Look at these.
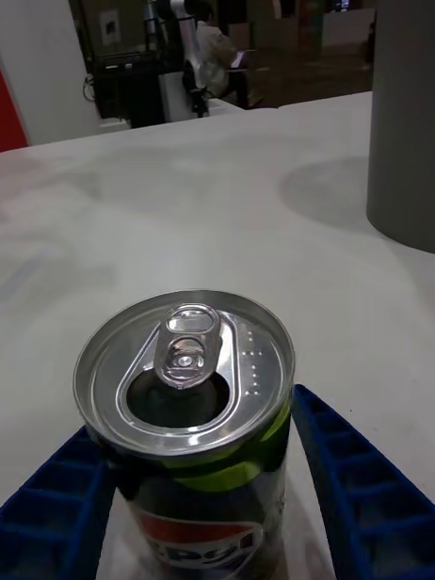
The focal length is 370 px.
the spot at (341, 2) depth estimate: 4496 millimetres
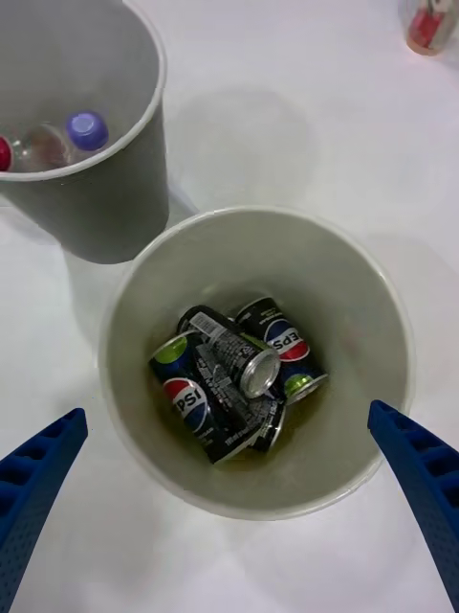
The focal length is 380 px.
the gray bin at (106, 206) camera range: 356 millimetres
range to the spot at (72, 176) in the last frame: 291 millimetres
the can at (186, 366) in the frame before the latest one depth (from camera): 86 millimetres
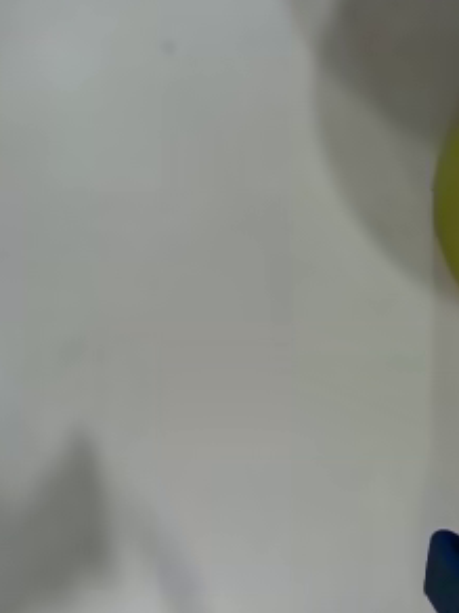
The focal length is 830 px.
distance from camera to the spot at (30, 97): 390 millimetres
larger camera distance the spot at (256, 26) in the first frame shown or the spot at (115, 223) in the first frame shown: The spot at (256, 26) in the first frame shown
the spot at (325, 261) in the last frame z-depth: 410 millimetres
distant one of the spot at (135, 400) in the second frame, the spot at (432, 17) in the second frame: The spot at (432, 17) in the second frame
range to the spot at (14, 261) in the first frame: 343 millimetres
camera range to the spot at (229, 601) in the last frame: 354 millimetres
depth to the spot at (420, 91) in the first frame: 254 millimetres
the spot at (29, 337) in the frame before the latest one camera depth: 471 millimetres
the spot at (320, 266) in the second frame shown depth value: 312 millimetres
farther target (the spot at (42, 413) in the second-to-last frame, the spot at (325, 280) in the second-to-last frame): The spot at (42, 413) in the second-to-last frame
